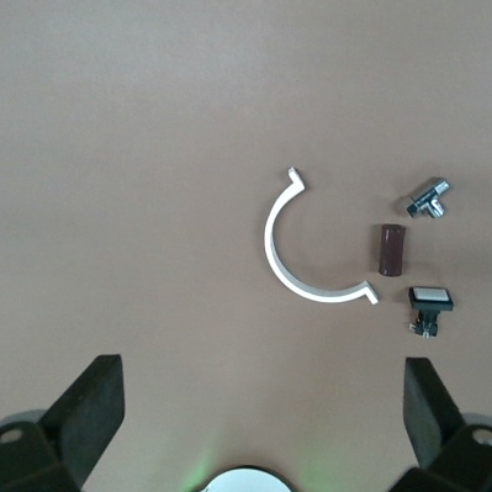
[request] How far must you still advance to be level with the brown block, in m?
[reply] 0.424 m
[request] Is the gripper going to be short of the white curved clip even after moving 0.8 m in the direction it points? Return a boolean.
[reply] False
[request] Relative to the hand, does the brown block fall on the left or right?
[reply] Right
